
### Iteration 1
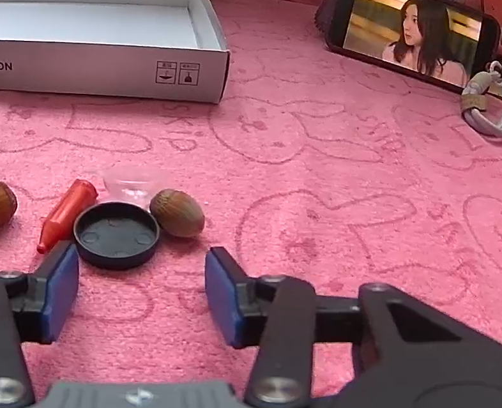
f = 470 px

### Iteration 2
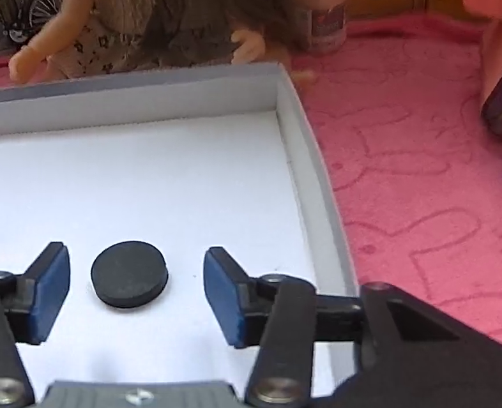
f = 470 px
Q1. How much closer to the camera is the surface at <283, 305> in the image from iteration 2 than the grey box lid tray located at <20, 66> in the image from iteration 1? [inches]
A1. 6.5 inches

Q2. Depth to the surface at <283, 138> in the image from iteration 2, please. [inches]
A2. approx. 10.8 inches


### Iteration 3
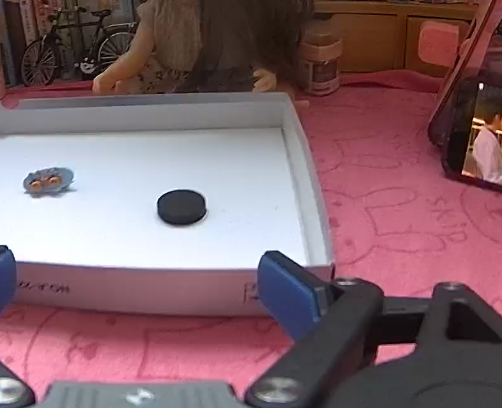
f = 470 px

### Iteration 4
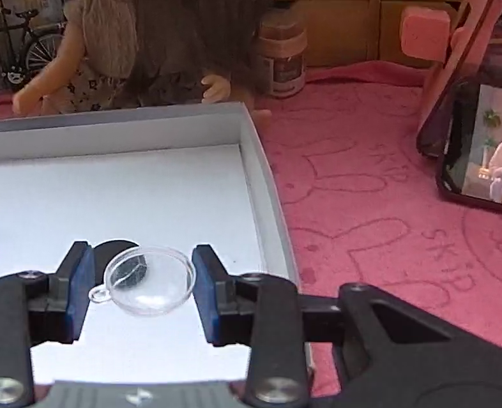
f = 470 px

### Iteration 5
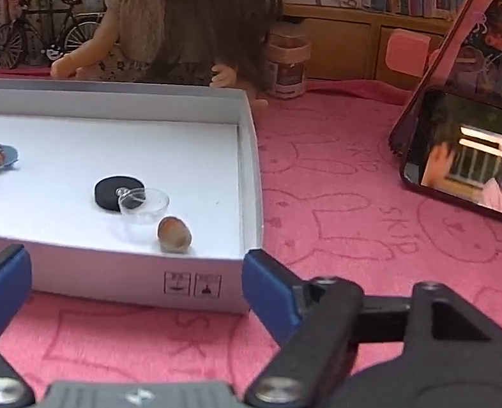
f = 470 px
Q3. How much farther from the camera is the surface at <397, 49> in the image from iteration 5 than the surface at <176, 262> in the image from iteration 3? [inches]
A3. 4.3 inches

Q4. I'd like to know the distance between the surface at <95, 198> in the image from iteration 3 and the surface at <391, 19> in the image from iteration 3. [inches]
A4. approx. 15.4 inches

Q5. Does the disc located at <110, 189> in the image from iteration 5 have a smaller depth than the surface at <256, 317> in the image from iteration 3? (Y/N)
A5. N

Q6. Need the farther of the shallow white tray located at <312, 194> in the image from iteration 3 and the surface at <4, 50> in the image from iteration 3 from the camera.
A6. the surface at <4, 50> in the image from iteration 3

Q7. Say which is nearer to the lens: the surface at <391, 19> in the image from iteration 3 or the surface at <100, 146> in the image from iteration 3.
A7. the surface at <100, 146> in the image from iteration 3

